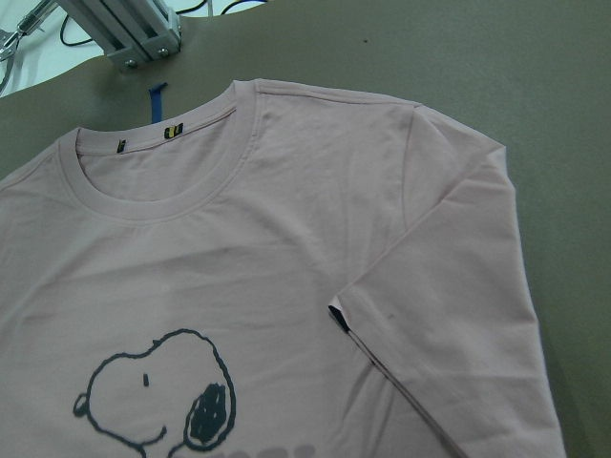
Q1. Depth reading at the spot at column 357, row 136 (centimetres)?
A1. around 32.2 centimeters

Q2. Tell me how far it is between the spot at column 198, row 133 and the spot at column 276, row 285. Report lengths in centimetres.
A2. around 15.1 centimeters

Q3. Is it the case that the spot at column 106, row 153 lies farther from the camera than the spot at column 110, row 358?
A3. yep

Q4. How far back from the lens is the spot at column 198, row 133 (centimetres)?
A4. around 36.4 centimeters

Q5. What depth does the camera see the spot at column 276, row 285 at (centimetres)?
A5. around 29.9 centimeters

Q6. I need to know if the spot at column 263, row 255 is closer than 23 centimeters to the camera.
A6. nope

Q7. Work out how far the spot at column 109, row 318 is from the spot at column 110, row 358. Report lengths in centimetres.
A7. around 2.9 centimeters

